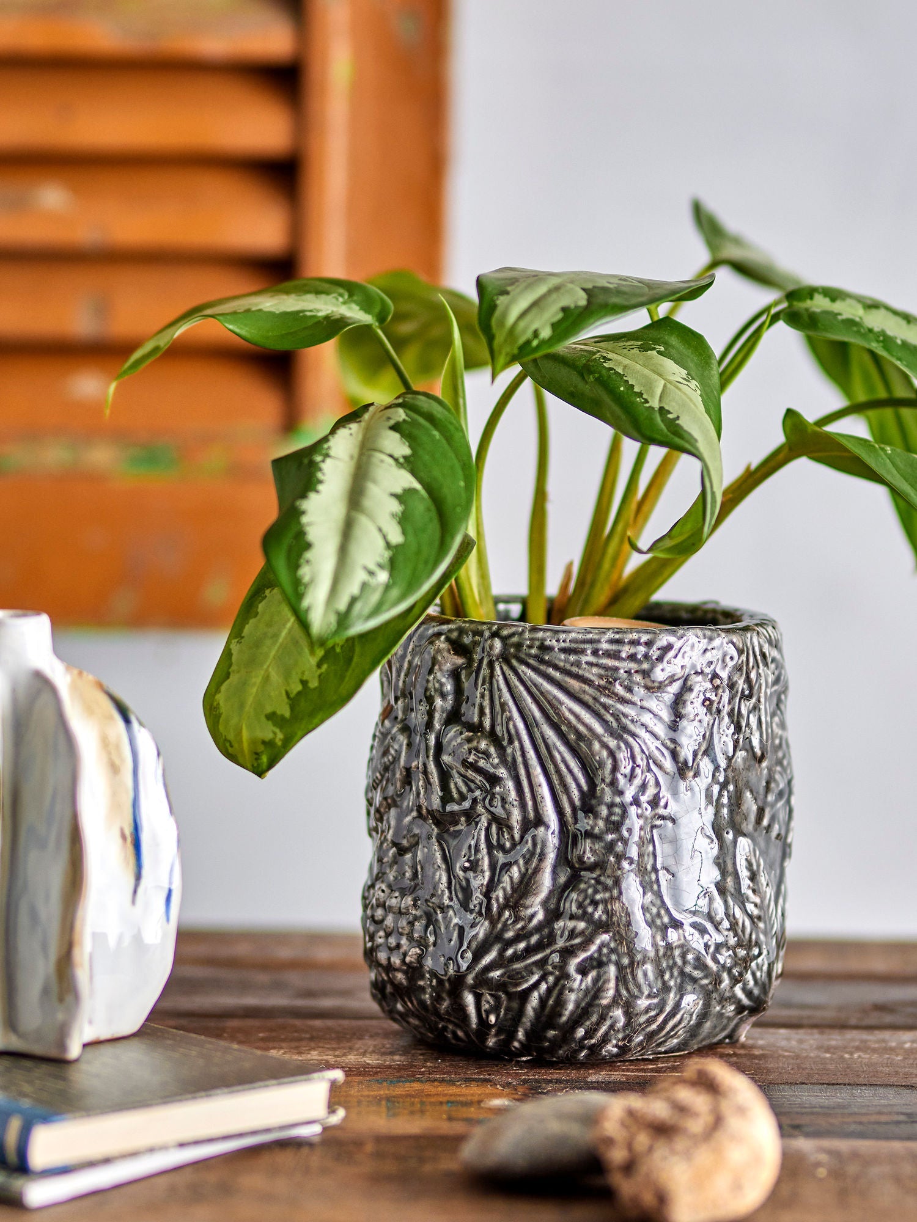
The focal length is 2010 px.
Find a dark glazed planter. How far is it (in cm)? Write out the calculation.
Position in the image: (579, 832)
Opposite edges: (477, 1052), (682, 605)
Size in the image = √((682 - 477)² + (1052 - 605)²) = 492 px
Actual size ≈ 15.2 cm
Depth = focal length × actual size / size in the image = 2010 × 15.2 / 492 = 62.1 cm
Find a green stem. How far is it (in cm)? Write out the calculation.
Position in the image: (479, 486)
Opposite edges: (484, 616), (521, 369)
Size in the image = √((521 - 484)² + (616 - 369)²) = 250 px
Actual size ≈ 7.9 cm
Depth = focal length × actual size / size in the image = 2010 × 7.9 / 250 = 63.5 cm
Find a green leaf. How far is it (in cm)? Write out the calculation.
Position in the image: (275, 316)
Opposite edges: (123, 363), (385, 297)
Size in the image = √((385 - 123)² + (363 - 297)²) = 270 px
Actual size ≈ 8.1 cm
Depth = focal length × actual size / size in the image = 2010 × 8.1 / 270 = 60.3 cm
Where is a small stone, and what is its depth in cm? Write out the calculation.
Position in the image: (537, 1139)
Opposite edges: (461, 1161), (610, 1096)
Size in the image = √((610 - 461)² + (1161 - 1096)²) = 163 px
Actual size ≈ 4.4 cm
Depth = focal length × actual size / size in the image = 2010 × 4.4 / 163 = 54.3 cm
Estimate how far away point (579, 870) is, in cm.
61.4
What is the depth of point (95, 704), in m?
0.603
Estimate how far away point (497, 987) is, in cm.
61.8
